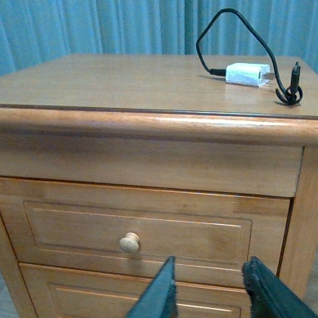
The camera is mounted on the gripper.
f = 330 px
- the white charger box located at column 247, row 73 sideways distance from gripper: Right 7.7 cm
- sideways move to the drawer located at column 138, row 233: Left 6.0 cm
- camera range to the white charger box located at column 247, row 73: 40.3 cm
